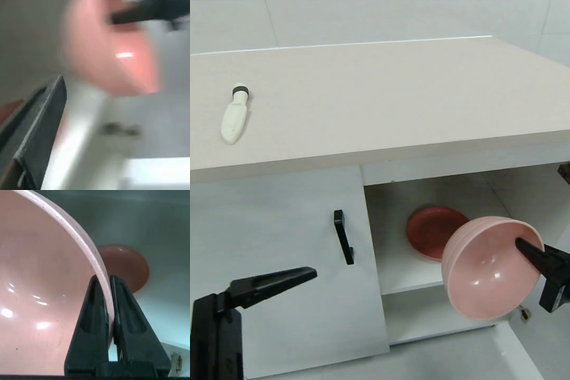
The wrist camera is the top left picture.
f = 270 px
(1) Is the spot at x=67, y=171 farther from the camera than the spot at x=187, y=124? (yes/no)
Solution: no
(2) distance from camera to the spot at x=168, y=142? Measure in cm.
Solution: 73.4 centimeters
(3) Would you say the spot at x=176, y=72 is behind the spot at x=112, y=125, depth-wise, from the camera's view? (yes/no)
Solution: no
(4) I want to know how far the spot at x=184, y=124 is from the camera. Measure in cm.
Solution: 68.0 centimeters
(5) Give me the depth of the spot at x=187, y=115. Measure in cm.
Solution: 66.0 centimeters
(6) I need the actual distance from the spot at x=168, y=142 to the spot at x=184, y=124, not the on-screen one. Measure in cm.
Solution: 8.3 centimeters
